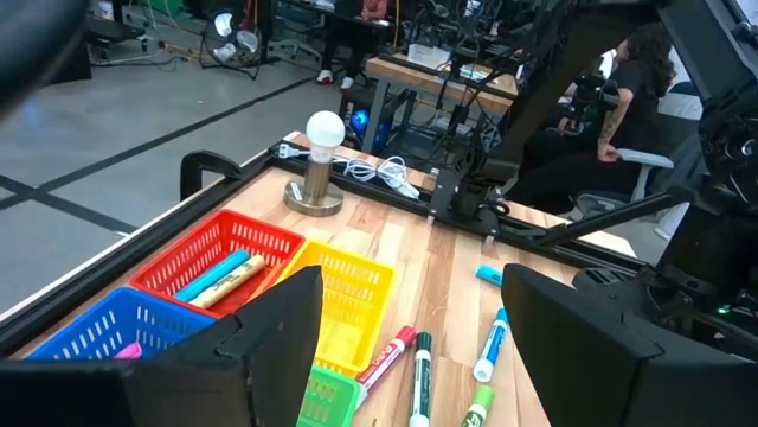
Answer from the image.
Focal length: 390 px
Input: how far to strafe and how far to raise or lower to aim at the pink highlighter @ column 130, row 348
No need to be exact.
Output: You point straight at the pink highlighter @ column 130, row 348 after moving 231 mm left and 167 mm down.
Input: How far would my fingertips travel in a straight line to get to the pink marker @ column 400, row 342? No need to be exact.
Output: Measured from the fingertips, the pink marker @ column 400, row 342 is 328 mm away.
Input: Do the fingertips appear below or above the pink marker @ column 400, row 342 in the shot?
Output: In the shot, the fingertips are above the pink marker @ column 400, row 342.
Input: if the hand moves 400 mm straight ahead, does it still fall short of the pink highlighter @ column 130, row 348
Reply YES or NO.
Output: NO
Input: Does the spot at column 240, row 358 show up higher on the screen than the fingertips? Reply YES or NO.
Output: NO.
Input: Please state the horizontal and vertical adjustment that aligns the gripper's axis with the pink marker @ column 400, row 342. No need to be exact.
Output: To center the pink marker @ column 400, row 342 on the tool axis, the gripper moves 10 mm right and 214 mm down.
